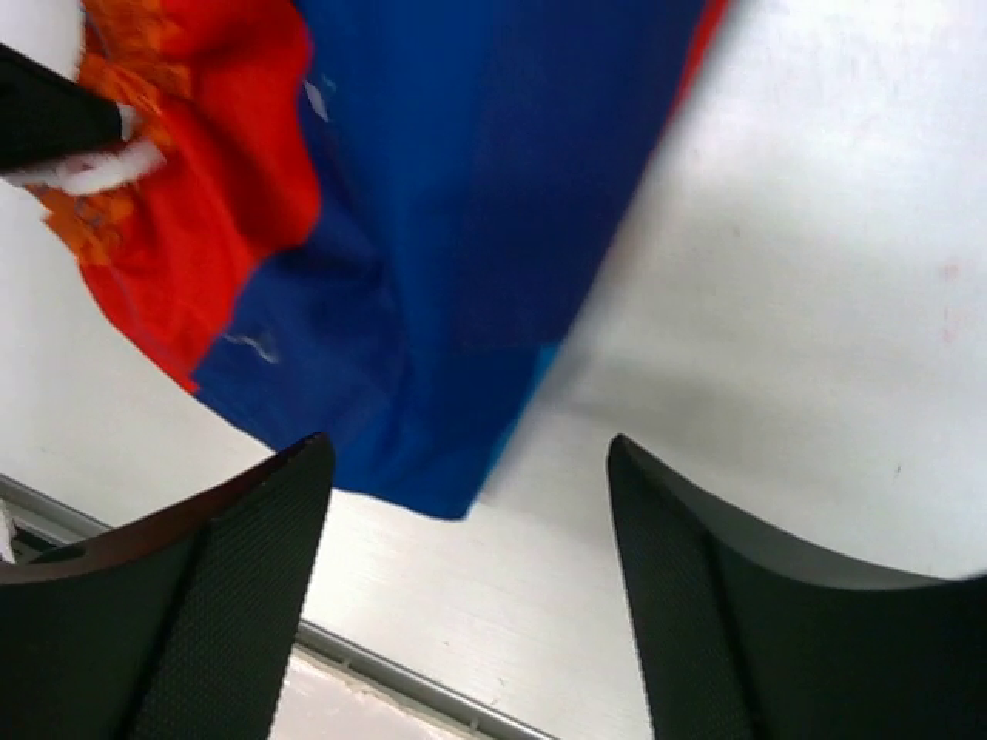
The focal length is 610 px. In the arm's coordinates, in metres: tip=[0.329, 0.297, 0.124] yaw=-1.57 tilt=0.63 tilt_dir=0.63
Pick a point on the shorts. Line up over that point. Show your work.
Shorts: pixel (464, 202)
Going straight down, the gripper lands at: (586, 326)
Gap right in the image ≈ -0.022 m
Gap up in the image ≈ 0.053 m
Image right, in the arm's axes = (cos(yaw), sin(yaw)) = (cos(-1.57), sin(-1.57)) = (0.001, -1.000)
Image up, in the arm's axes = (-sin(yaw), cos(yaw)) = (1.000, 0.001)
Move = gap right * image right + gap up * image up = -0.022 * (0.001, -1.000) + 0.053 * (1.000, 0.001) = (0.053, 0.022) m
Goal = tip + move = (0.329, 0.297) + (0.053, 0.022) = (0.382, 0.319) m
Length of the move = sqrt(0.053^2 + 0.022^2) = 0.057 m
Lined up already (within 0.02 m)? 0.057 >= 0.02, so no
